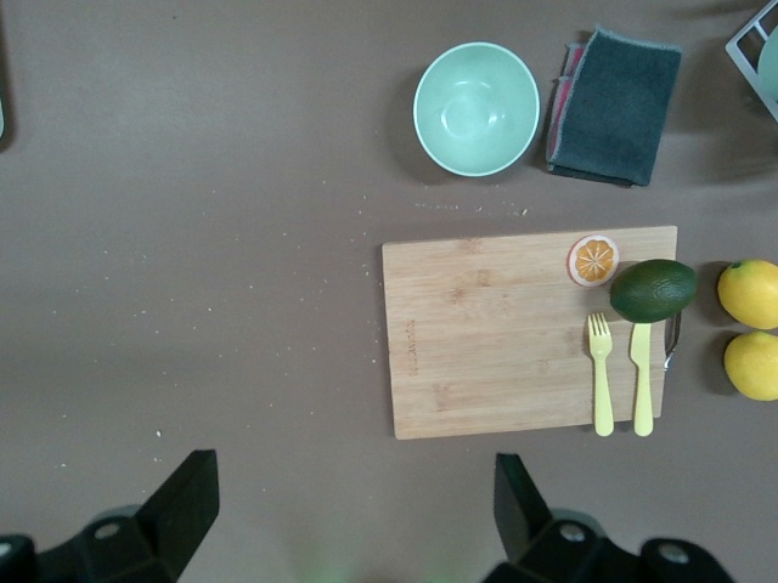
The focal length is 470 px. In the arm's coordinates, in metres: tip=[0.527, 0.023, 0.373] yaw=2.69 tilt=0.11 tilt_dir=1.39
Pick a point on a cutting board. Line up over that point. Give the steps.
Cutting board: at (488, 312)
Spot straight below the gripper: (369, 274)
Gap right in the image ≈ 0.133 m
Gap up in the image ≈ -0.045 m
Image right, in the arm's axes = (cos(yaw), sin(yaw)) = (cos(2.69), sin(2.69)) = (-0.900, 0.436)
Image up, in the arm's axes = (-sin(yaw), cos(yaw)) = (-0.436, -0.900)
Move = gap right * image right + gap up * image up = 0.133 * (-0.900, 0.436) + (-0.045) * (-0.436, -0.900) = (-0.100, 0.098) m
Target = tip + move = (0.527, 0.023) + (-0.100, 0.098) = (0.427, 0.121) m
Distance to move = sqrt((-0.100)^2 + 0.098^2) = 0.140 m
Lined up already (within 0.02 m)? 0.140 >= 0.02, so no
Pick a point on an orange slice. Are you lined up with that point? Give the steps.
Orange slice: at (592, 260)
Spot straight below the gripper: (369, 274)
Gap right in the image ≈ 0.247 m
Gap up in the image ≈ 0.014 m
Image right, in the arm's axes = (cos(yaw), sin(yaw)) = (cos(2.69), sin(2.69)) = (-0.900, 0.436)
Image up, in the arm's axes = (-sin(yaw), cos(yaw)) = (-0.436, -0.900)
Move = gap right * image right + gap up * image up = 0.247 * (-0.900, 0.436) + 0.014 * (-0.436, -0.900) = (-0.228, 0.095) m
Target = tip + move = (0.527, 0.023) + (-0.228, 0.095) = (0.299, 0.118) m
Distance to move = sqrt((-0.228)^2 + 0.095^2) = 0.247 m
Lined up (within 0.02 m)? 0.247 >= 0.02, so no
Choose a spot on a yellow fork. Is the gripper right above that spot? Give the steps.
Yellow fork: at (601, 343)
Spot straight below the gripper: (369, 274)
Gap right in the image ≈ 0.261 m
Gap up in the image ≈ -0.080 m
Image right, in the arm's axes = (cos(yaw), sin(yaw)) = (cos(2.69), sin(2.69)) = (-0.900, 0.436)
Image up, in the arm's axes = (-sin(yaw), cos(yaw)) = (-0.436, -0.900)
Move = gap right * image right + gap up * image up = 0.261 * (-0.900, 0.436) + (-0.080) * (-0.436, -0.900) = (-0.200, 0.186) m
Target = tip + move = (0.527, 0.023) + (-0.200, 0.186) = (0.327, 0.209) m
Distance to move = sqrt((-0.200)^2 + 0.186^2) = 0.273 m
Lined up (within 0.02 m)? 0.273 >= 0.02, so no
